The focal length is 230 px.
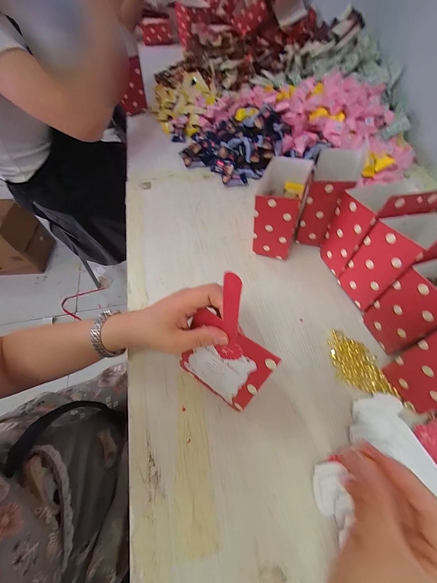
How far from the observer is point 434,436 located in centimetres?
26.5

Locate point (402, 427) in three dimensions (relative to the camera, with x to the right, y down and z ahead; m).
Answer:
(0.220, 0.162, 0.277)

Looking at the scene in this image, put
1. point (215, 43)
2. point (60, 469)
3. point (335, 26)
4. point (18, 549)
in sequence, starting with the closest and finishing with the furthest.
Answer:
point (18, 549) < point (60, 469) < point (335, 26) < point (215, 43)

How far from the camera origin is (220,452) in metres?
0.27

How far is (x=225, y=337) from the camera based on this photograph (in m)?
0.22

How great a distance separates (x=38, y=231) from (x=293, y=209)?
145.4cm

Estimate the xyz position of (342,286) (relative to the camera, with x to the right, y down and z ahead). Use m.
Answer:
(0.202, -0.009, 0.376)

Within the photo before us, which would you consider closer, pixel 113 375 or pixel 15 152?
pixel 113 375

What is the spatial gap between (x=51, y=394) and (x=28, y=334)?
20.9 cm

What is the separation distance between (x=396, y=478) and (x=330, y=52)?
2.942 ft

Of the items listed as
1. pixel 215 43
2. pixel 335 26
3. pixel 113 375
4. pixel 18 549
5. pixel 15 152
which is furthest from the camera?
pixel 215 43

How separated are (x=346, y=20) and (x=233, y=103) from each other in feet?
1.41

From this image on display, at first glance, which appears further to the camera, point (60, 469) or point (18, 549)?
point (60, 469)

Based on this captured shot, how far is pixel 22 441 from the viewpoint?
1.050 ft

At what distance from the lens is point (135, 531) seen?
0.758 ft

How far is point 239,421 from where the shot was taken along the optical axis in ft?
0.92

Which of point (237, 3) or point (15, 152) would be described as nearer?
point (15, 152)

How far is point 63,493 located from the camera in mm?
290

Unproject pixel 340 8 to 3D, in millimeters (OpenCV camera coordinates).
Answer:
(372, -866, 707)

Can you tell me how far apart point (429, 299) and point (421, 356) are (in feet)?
0.21

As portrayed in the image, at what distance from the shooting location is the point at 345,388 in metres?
0.30

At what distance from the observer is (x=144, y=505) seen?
24.2 cm

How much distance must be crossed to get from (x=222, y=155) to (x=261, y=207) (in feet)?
0.88
